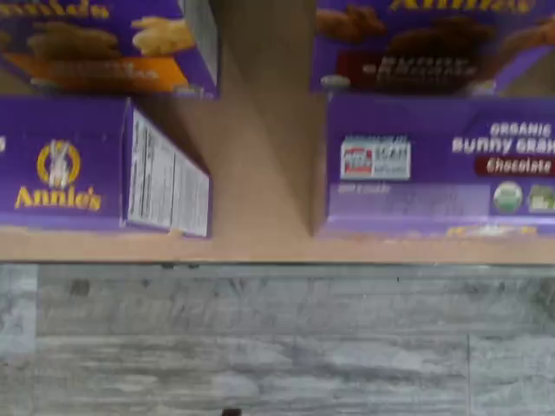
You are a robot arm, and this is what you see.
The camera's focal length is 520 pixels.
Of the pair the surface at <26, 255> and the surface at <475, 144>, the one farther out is the surface at <26, 255>.
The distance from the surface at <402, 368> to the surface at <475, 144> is 0.30 m.
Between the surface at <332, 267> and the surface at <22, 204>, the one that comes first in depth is the surface at <22, 204>.
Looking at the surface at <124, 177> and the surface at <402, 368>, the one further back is the surface at <402, 368>.
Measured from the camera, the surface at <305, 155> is 0.39 m away.
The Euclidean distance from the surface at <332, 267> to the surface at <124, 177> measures 0.29 m.
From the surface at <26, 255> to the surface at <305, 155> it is 0.22 m.
